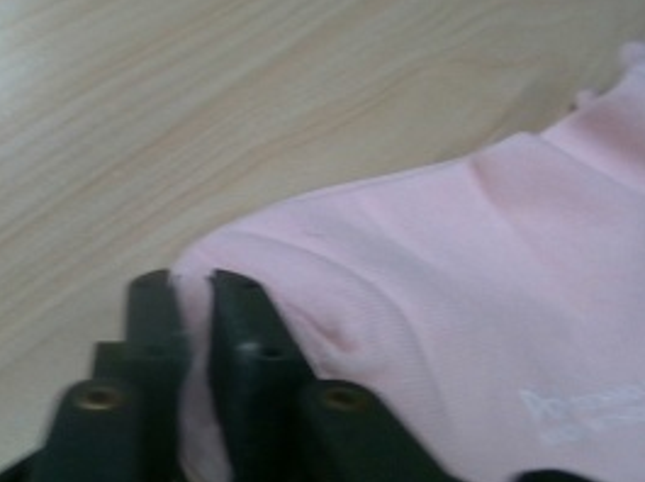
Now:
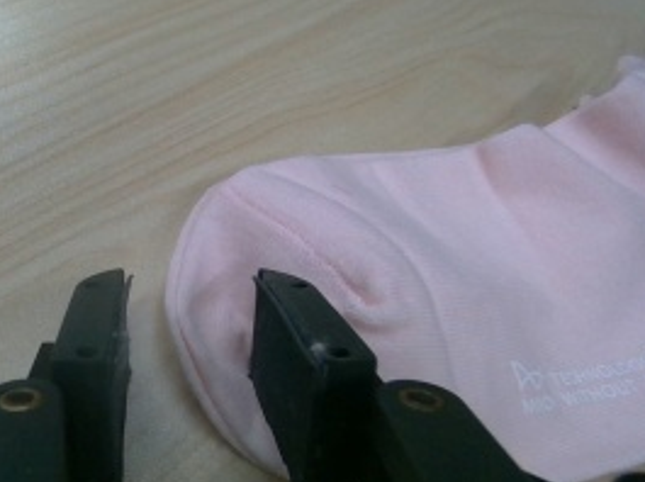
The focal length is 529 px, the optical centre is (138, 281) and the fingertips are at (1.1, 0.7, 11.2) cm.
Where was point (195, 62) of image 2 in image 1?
[173, 102]
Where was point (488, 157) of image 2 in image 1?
[483, 170]
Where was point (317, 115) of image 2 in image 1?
[301, 144]
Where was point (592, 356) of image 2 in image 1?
[617, 376]
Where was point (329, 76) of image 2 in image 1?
[310, 100]
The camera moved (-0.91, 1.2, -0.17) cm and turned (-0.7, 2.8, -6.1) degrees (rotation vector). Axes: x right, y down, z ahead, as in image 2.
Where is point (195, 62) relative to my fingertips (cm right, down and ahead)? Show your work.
Same point in image 1: (173, 102)
Lens distortion: small
With the camera's turn undone = (173, 102) rotated by (0.7, -2.8, 6.1) degrees = (166, 99)
Parallax in y = 99 - 62 = 37 px
Pixels from centre = 99 - 281 = -182 px
Depth = (focal length · move down - pixels from centre · move ahead) / parallax = (529 · 1.2 - (-182) · (-0.17)) / 37 = (634.8 - 30.94) / 37 = 603.86 / 37 = 16.3 cm
Right of the camera = (x - centre x) · depth / focal length = (195 - 138) · 16.3 / 529 = 1.8 cm
Down from the camera = (y - centre y) · depth / focal length = (62 - 281) · 16.3 / 529 = -6.7 cm
From the fingertips = (right, down, depth) - fingertips = (1.8, -6.7, 16.3) - (1.1, 0.7, 11.2) = (0.7, -7.4, 5.1) cm
Would closing now pinch that exact spot? no
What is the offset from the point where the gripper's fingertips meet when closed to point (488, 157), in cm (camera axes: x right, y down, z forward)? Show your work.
Same point in image 1: (483, 170)
Lens distortion: small
With the camera's turn undone = (483, 170) rotated by (0.7, -2.8, 6.1) degrees = (458, 202)
Parallax in y = 202 - 157 = 45 px
Pixels from centre = 202 - 281 = -79 px
Depth = (focal length · move down - pixels from centre · move ahead) / parallax = (529 · 1.2 - (-79) · (-0.17)) / 45 = (634.8 - 13.43) / 45 = 621.37 / 45 = 13.8 cm
Right of the camera = (x - centre x) · depth / focal length = (488 - 138) · 13.8 / 529 = 9.1 cm
Down from the camera = (y - centre y) · depth / focal length = (157 - 281) · 13.8 / 529 = -3.2 cm
From the fingertips = (right, down, depth) - fingertips = (9.1, -3.2, 13.8) - (1.1, 0.7, 11.2) = (8.0, -3.9, 2.6) cm
Would closing now pinch that exact spot? no
